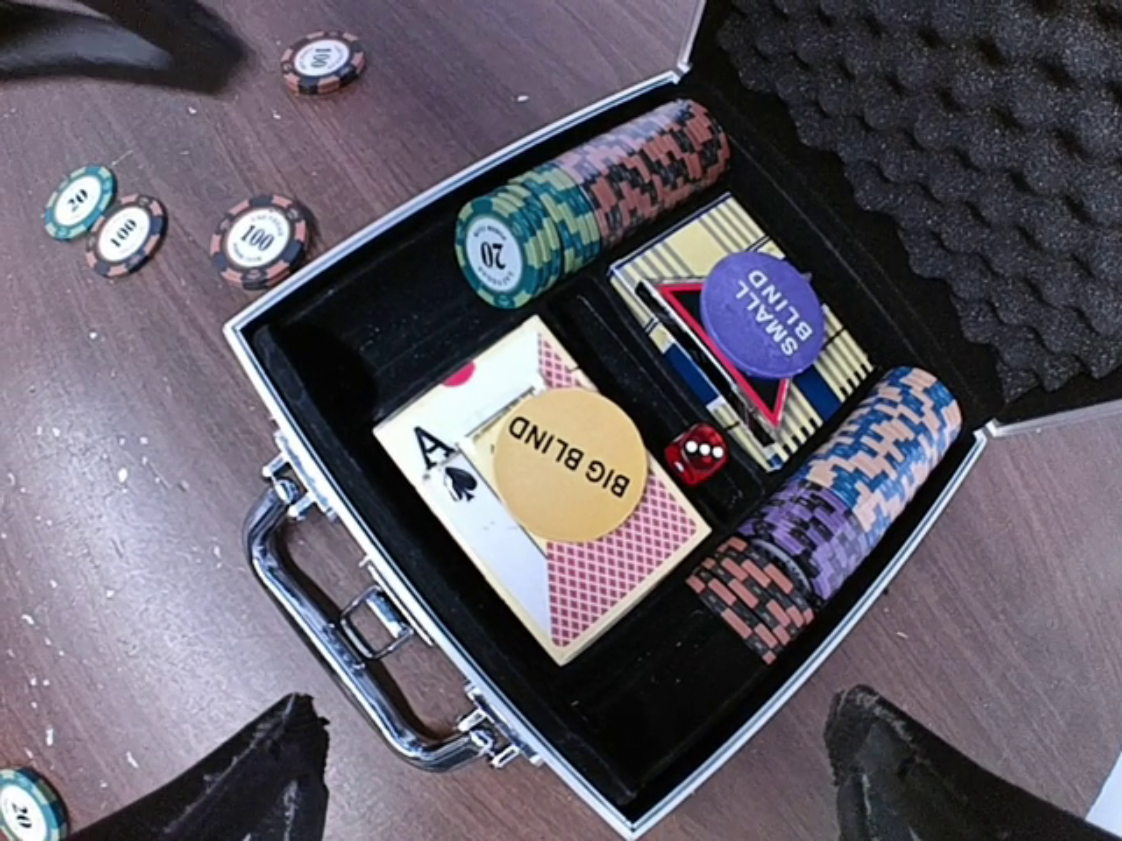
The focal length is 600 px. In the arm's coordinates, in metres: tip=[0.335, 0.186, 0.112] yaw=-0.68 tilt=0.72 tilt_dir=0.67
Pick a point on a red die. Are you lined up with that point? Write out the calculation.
Red die: pixel (695, 454)
Going straight down, the gripper lands at: (536, 682)
Gap right in the image ≈ 0.055 m
Gap up in the image ≈ 0.069 m
Image right, in the arm's axes = (cos(yaw), sin(yaw)) = (cos(-0.68), sin(-0.68)) = (0.778, -0.629)
Image up, in the arm's axes = (-sin(yaw), cos(yaw)) = (0.629, 0.778)
Move = gap right × image right + gap up × image up = 0.055 × (0.778, -0.629) + 0.069 × (0.629, 0.778) = (0.086, 0.019) m
New position = tip + move = (0.335, 0.186) + (0.086, 0.019) = (0.421, 0.205) m
Distance to move = √(0.086² + 0.019²) = 0.088 m
Lined up (within 0.02 m)? 0.088 ≥ 0.02, so no
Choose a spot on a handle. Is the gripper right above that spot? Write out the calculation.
Handle: pixel (325, 626)
Going straight down, the gripper lands at: (536, 682)
Gap right in the image ≈ -0.066 m
Gap up in the image ≈ 0.013 m
Image right, in the arm's axes = (cos(yaw), sin(yaw)) = (cos(-0.68), sin(-0.68)) = (0.778, -0.629)
Image up, in the arm's axes = (-sin(yaw), cos(yaw)) = (0.629, 0.778)
Move = gap right × image right + gap up × image up = -0.066 × (0.778, -0.629) + 0.013 × (0.629, 0.778) = (-0.043, 0.052) m
New position = tip + move = (0.335, 0.186) + (-0.043, 0.052) = (0.292, 0.238) m
Distance to move = √((-0.043)² + 0.052²) = 0.067 m
Lined up (within 0.02 m)? 0.067 ≥ 0.02, so no
